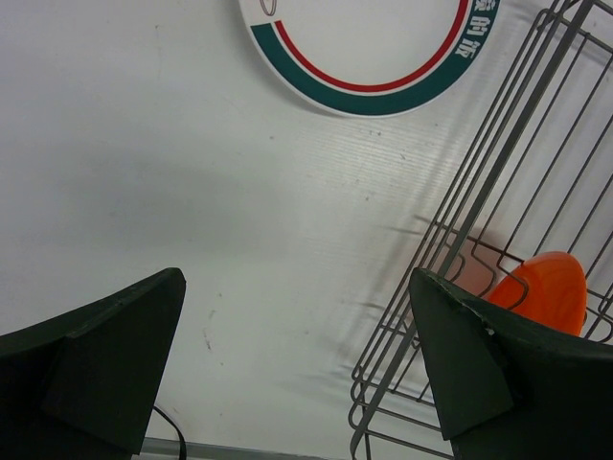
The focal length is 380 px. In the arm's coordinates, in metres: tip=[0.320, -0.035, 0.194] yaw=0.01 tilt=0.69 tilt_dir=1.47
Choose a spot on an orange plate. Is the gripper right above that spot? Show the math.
Orange plate: at (554, 302)
Where the gripper would land: (283, 210)
Error right in the image ≈ 0.185 m
Error up in the image ≈ -0.054 m
Image right, in the arm's axes = (cos(yaw), sin(yaw)) = (cos(0.01), sin(0.01)) = (1.000, 0.010)
Image up, in the arm's axes = (-sin(yaw), cos(yaw)) = (-0.010, 1.000)
Move = error right × image right + error up × image up = 0.185 × (1.000, 0.010) + (-0.054) × (-0.010, 1.000) = (0.186, -0.052) m
Target = tip + move = (0.320, -0.035) + (0.186, -0.052) = (0.506, -0.087) m
Distance to move = √(0.186² + (-0.052)²) = 0.193 m
Lined up (within 0.02 m)? 0.193 ≥ 0.02, so no
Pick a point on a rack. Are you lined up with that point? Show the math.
Rack: at (529, 194)
Where the gripper would land: (283, 210)
Error right in the image ≈ 0.231 m
Error up in the image ≈ 0.012 m
Image right, in the arm's axes = (cos(yaw), sin(yaw)) = (cos(0.01), sin(0.01)) = (1.000, 0.010)
Image up, in the arm's axes = (-sin(yaw), cos(yaw)) = (-0.010, 1.000)
Move = error right × image right + error up × image up = 0.231 × (1.000, 0.010) + 0.012 × (-0.010, 1.000) = (0.231, 0.014) m
Target = tip + move = (0.320, -0.035) + (0.231, 0.014) = (0.551, -0.021) m
Distance to move = √(0.231² + 0.014²) = 0.231 m
Lined up (within 0.02 m)? 0.231 ≥ 0.02, so no
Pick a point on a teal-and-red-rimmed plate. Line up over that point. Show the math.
Teal-and-red-rimmed plate: at (360, 57)
Where the gripper would land: (283, 210)
Error right in the image ≈ 0.064 m
Error up in the image ≈ 0.124 m
Image right, in the arm's axes = (cos(yaw), sin(yaw)) = (cos(0.01), sin(0.01)) = (1.000, 0.010)
Image up, in the arm's axes = (-sin(yaw), cos(yaw)) = (-0.010, 1.000)
Move = error right × image right + error up × image up = 0.064 × (1.000, 0.010) + 0.124 × (-0.010, 1.000) = (0.063, 0.125) m
Target = tip + move = (0.320, -0.035) + (0.063, 0.125) = (0.383, 0.090) m
Distance to move = √(0.063² + 0.125²) = 0.140 m
Lined up to begin with (within 0.02 m)? 0.140 ≥ 0.02, so no
